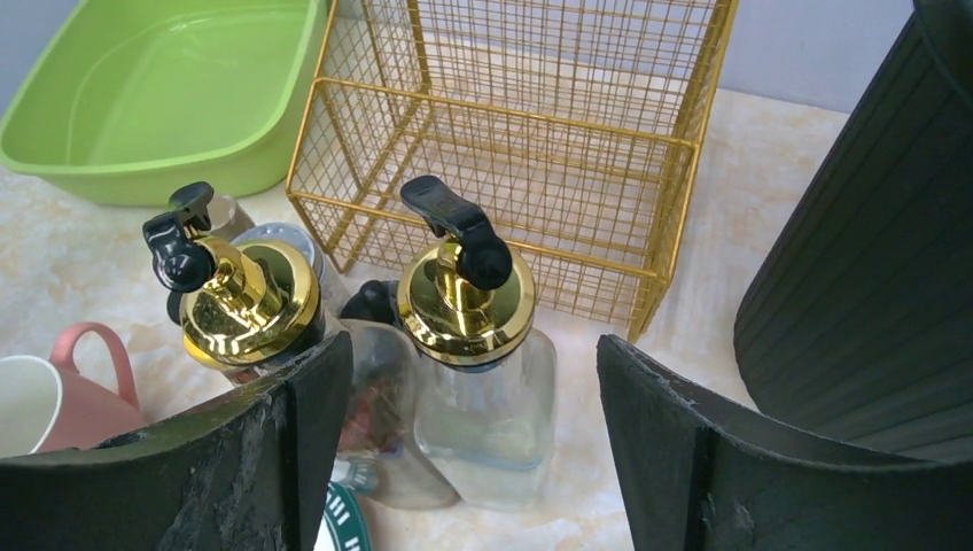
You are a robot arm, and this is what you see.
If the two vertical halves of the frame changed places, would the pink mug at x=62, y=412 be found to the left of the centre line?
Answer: No
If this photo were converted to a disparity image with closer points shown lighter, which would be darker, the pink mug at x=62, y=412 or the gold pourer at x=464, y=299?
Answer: The pink mug
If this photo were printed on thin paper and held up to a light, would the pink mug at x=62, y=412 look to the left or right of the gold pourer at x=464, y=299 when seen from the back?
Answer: Right
